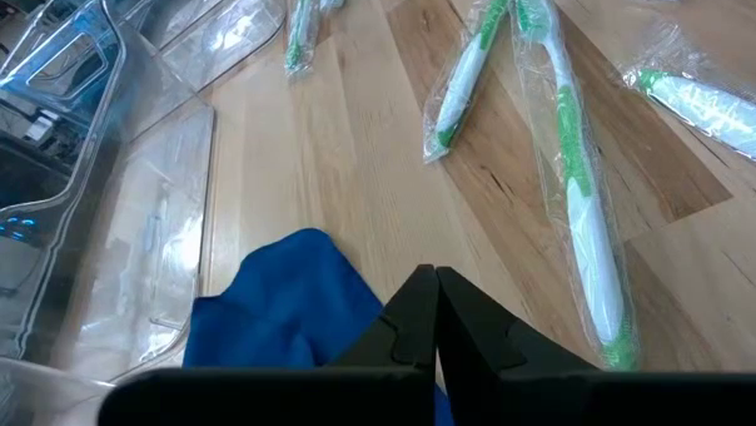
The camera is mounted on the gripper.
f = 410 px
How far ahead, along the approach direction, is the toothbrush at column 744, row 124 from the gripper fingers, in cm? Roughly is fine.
4 centimetres
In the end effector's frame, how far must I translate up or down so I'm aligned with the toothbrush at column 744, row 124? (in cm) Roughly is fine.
Up by 4 centimetres
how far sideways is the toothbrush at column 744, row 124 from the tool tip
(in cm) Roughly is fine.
Right by 10 centimetres
